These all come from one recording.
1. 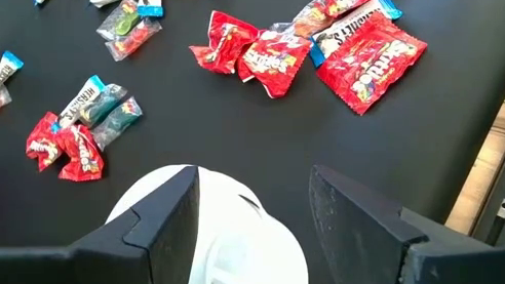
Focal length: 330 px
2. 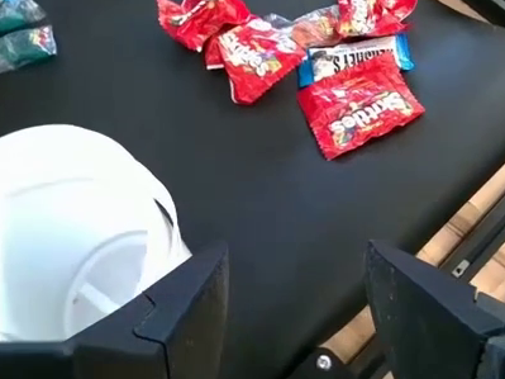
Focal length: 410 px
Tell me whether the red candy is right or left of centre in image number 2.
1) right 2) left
1

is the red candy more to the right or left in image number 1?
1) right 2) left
1

